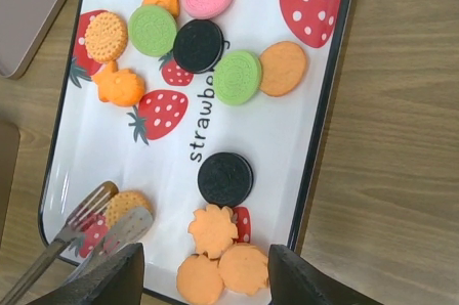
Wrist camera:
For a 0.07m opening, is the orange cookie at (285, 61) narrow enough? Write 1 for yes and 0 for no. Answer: 1
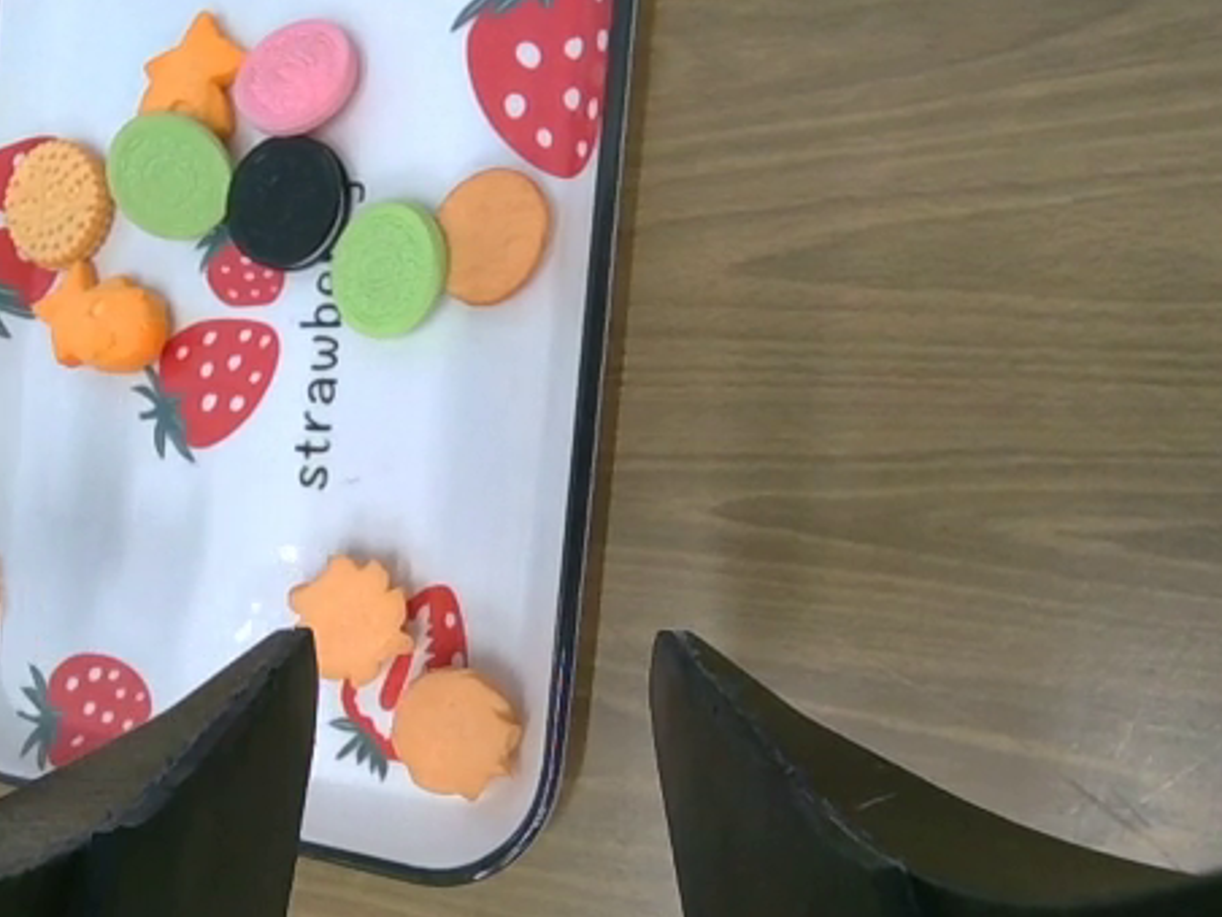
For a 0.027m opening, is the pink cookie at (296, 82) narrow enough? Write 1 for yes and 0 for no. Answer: 0
